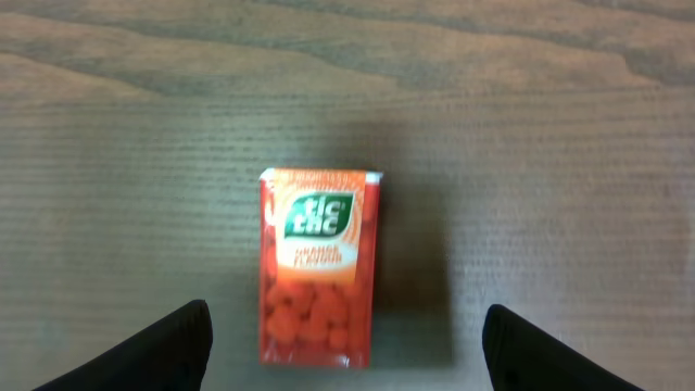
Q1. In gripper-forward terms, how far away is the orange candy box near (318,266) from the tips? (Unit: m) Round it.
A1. About 0.02 meters

